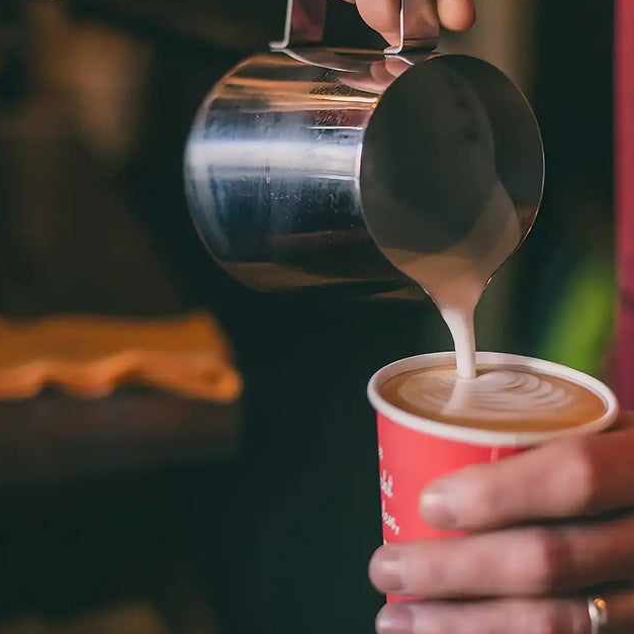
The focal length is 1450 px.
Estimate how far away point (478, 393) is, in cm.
52.8
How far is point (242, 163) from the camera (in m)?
0.55
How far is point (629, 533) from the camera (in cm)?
48.1
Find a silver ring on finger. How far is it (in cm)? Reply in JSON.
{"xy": [597, 623], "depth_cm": 47.9}
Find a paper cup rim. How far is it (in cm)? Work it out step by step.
Pixel: (484, 433)
Edges: (367, 394), (618, 409)
Span in pixels = √((618 − 367)² + (409 − 394)²) = 251 px
Physical span ≈ 8.6 cm
Depth = focal length × physical span ÷ span in pixels = 1450 × 8.6 ÷ 251 = 49.7 cm
